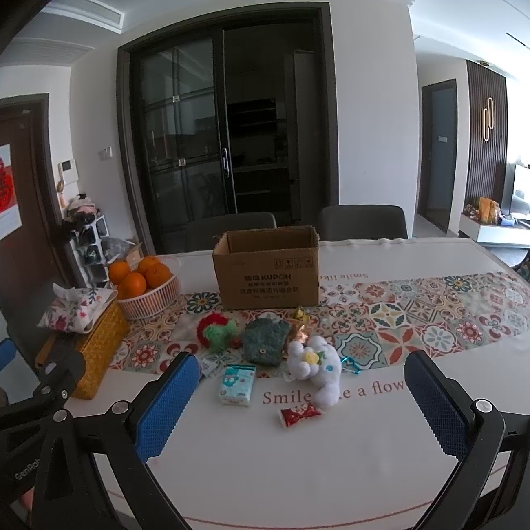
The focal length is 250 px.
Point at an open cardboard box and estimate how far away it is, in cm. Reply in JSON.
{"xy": [267, 271], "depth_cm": 53.8}
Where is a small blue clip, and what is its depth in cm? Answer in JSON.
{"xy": [350, 364], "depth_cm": 44.1}
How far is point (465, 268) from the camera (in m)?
0.72
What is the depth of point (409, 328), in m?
0.51
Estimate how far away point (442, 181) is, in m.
3.14
